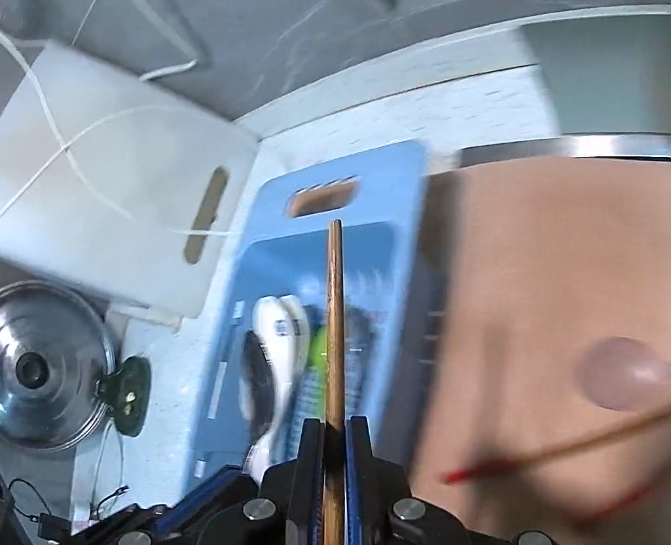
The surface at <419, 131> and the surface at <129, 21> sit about 36.1 cm from each other.
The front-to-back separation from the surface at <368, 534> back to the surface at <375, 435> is 13.0 cm.
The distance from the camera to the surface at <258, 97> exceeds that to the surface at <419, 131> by 12.2 cm.
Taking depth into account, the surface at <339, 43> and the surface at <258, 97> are 15.7 cm apart.
